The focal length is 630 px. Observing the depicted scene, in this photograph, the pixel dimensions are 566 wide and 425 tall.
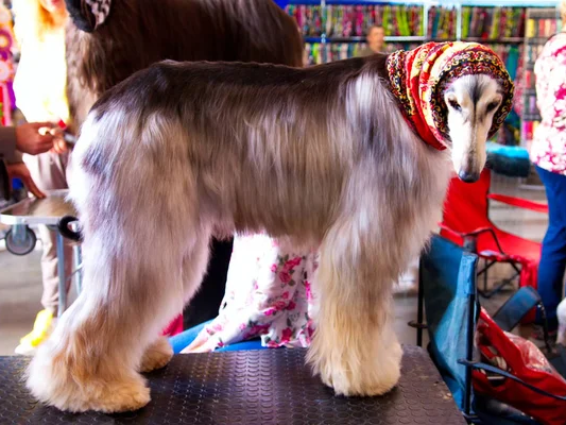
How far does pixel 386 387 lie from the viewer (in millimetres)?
1224

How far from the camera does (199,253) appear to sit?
1.22 metres

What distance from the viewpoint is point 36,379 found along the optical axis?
1.17 metres

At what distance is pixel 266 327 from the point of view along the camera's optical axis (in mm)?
1630

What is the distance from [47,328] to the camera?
2.95 meters

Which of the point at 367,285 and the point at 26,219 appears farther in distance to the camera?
the point at 26,219

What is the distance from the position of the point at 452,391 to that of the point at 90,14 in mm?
1272

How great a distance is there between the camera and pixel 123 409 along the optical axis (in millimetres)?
1150

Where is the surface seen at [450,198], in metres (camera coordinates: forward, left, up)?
(3.63, -0.97, 0.08)

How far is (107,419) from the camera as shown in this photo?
114cm

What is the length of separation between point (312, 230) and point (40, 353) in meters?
0.55

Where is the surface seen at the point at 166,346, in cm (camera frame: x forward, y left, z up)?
(138, 26, -30)

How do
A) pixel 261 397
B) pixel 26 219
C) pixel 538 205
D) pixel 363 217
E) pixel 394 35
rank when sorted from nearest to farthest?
pixel 363 217, pixel 261 397, pixel 26 219, pixel 538 205, pixel 394 35

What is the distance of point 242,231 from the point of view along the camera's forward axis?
118 centimetres

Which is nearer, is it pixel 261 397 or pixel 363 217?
pixel 363 217

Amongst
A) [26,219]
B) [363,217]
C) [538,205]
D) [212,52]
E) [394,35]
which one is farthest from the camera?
[394,35]

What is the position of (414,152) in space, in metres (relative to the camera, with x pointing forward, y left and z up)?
(1.04, -0.22, 0.10)

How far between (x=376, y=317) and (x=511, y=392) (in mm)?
839

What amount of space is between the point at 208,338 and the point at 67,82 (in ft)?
2.50

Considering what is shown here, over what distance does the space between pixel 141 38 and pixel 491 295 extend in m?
2.76

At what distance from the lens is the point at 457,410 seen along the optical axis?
122 centimetres

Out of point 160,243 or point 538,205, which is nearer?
point 160,243

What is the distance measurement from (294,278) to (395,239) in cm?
51
